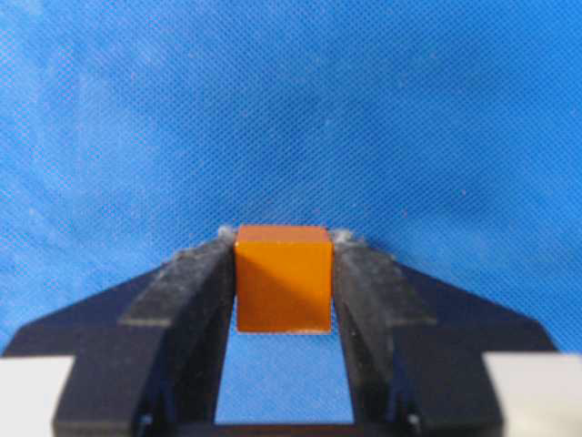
How far back from the lens is the block located at x=283, y=278 in mm? Answer in a sentence.
The block located at x=283, y=278 has a depth from the camera of 152 millimetres.
How far is the spot at x=455, y=95 from me, looking through this camera in mm? Answer in a sentence.
The distance from the camera to the spot at x=455, y=95 is 172 millimetres.
Depth of the spot at x=86, y=34 from the viewer in mm? Answer in a sentence.
Judging by eye, the spot at x=86, y=34 is 168 millimetres from the camera.
